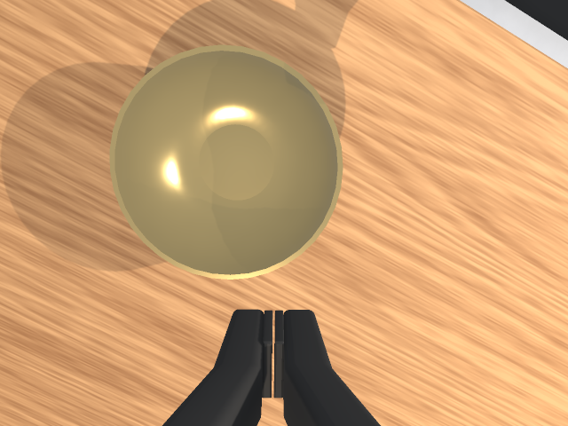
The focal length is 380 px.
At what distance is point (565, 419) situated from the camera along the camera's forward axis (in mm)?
310

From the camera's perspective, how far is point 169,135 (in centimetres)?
25.3

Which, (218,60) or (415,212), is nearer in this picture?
(218,60)

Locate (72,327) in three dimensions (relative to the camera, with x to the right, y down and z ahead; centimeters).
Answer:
(-16.4, 8.9, 29.7)

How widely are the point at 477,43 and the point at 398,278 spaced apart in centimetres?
16.9

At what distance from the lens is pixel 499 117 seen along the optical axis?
26.3 cm

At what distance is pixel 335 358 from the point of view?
301mm

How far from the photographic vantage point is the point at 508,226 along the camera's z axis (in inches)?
10.96

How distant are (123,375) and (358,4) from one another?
322 millimetres

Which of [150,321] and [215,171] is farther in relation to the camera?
[150,321]

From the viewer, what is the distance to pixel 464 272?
11.24 inches

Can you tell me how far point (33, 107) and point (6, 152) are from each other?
0.04 metres

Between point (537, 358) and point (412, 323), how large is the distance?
0.340ft

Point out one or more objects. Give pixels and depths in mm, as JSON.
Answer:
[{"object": "bowl", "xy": [225, 161], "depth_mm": 266}]

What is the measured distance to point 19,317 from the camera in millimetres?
295

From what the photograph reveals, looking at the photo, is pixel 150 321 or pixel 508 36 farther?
pixel 150 321

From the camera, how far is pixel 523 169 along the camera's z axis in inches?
10.63

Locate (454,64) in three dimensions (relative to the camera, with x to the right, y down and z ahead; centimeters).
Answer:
(11.4, -9.9, 25.6)
